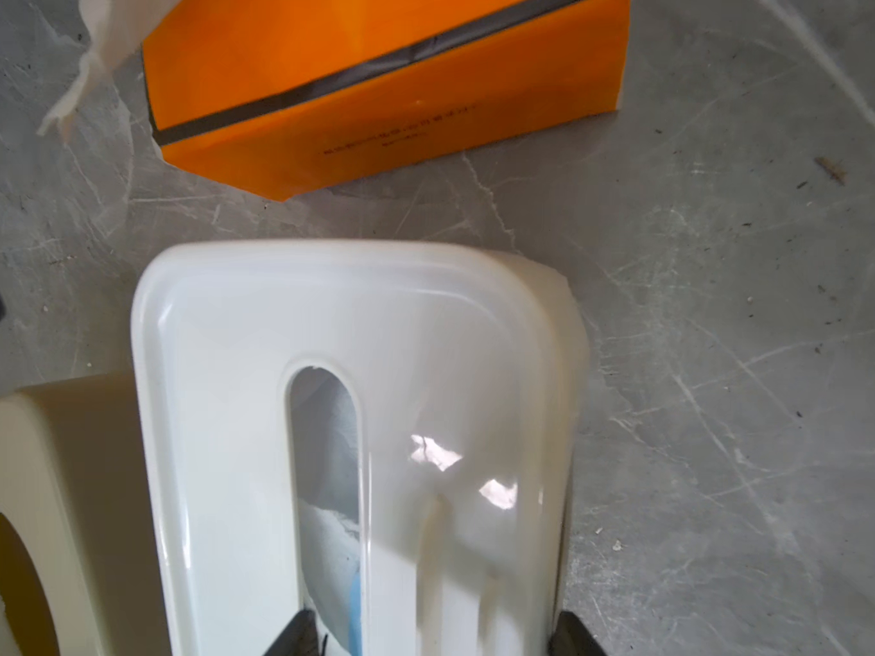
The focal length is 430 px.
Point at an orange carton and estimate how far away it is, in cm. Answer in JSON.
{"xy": [304, 94], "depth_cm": 14.0}
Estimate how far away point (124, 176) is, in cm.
26.0
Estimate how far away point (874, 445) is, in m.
0.161
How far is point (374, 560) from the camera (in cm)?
10.9
